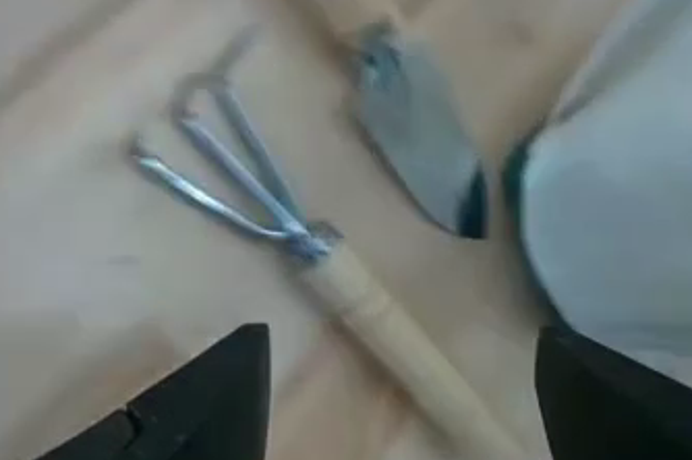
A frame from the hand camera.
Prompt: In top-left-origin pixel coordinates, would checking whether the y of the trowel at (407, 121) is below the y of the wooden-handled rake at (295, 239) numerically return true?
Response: yes

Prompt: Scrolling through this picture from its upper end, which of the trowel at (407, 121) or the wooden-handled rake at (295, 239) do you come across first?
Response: the trowel

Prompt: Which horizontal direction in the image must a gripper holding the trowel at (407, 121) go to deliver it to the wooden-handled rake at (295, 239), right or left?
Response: left

